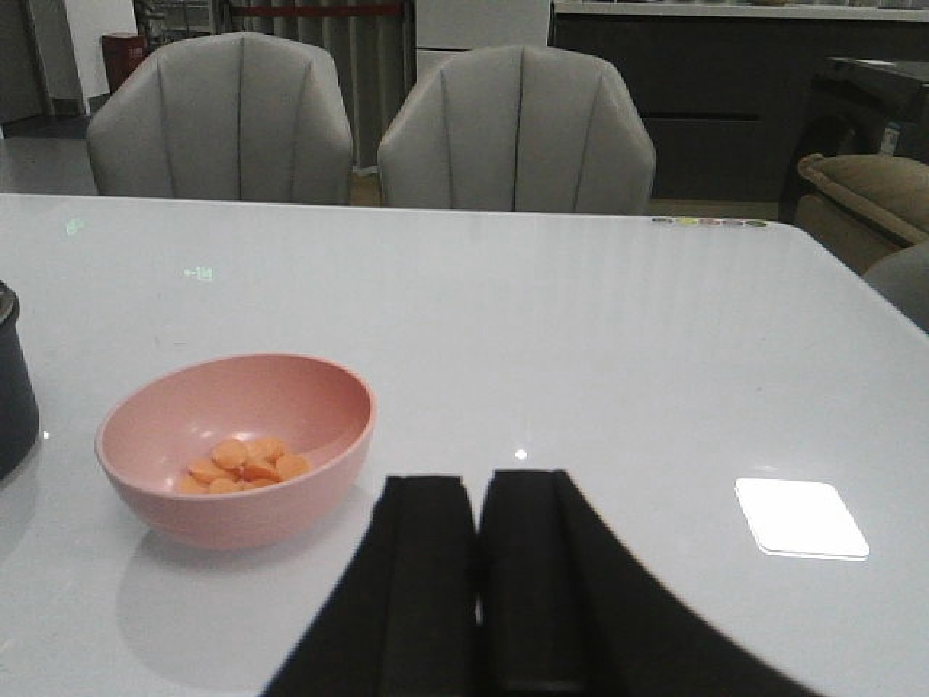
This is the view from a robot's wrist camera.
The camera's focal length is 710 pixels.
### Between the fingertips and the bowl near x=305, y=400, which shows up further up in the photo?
The bowl near x=305, y=400 is further up in the photo.

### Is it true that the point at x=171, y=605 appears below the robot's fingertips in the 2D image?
Yes.

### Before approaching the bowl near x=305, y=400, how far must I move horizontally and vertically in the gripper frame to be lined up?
It's 4 in left and 5 in down.

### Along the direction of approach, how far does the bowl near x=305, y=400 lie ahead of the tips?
11 in from the fingertips.

